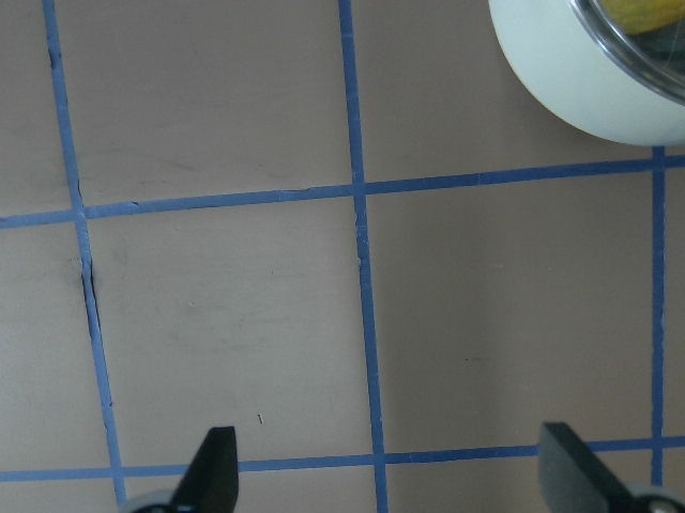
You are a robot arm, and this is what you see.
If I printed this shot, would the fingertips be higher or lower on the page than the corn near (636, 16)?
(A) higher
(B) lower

B

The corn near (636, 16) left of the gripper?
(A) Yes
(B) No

B

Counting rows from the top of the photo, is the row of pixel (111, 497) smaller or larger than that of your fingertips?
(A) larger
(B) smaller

A

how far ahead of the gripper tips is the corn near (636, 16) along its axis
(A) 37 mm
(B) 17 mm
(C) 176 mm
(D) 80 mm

C

